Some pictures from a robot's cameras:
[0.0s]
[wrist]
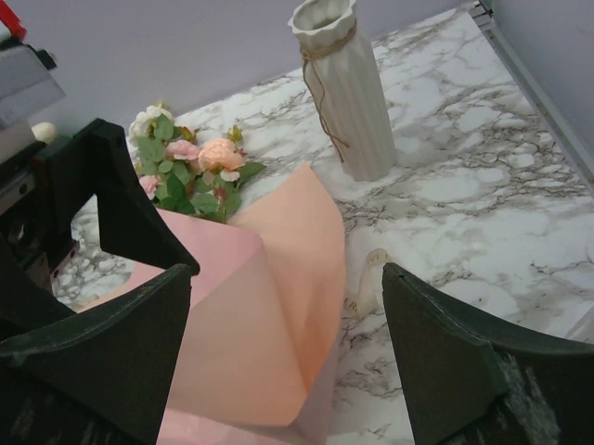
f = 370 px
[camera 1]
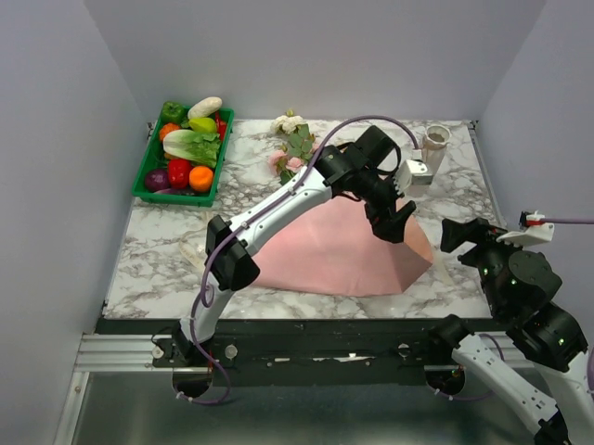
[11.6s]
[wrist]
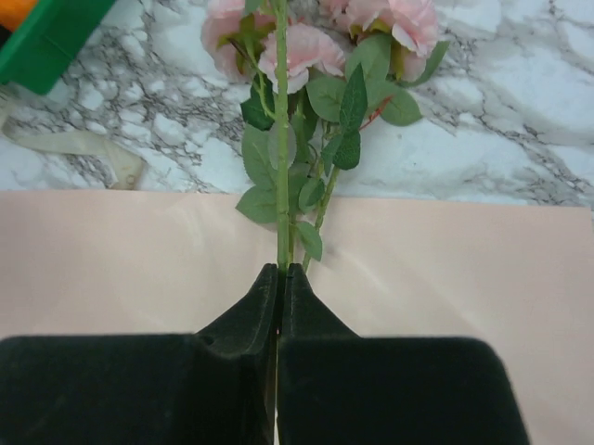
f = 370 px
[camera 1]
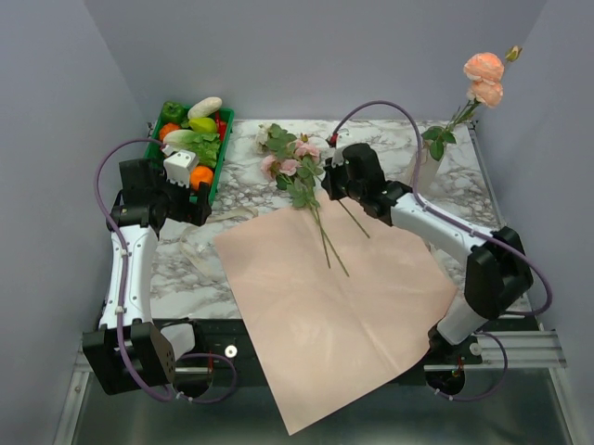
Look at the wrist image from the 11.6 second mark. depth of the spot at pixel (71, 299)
329 millimetres.
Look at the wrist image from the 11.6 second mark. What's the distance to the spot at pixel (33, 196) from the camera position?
350 millimetres.
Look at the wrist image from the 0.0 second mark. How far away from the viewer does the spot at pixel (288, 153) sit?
620 millimetres.
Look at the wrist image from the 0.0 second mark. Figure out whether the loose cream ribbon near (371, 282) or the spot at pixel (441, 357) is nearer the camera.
The spot at pixel (441, 357).
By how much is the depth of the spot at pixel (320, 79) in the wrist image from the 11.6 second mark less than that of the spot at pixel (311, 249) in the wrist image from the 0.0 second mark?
225 millimetres.
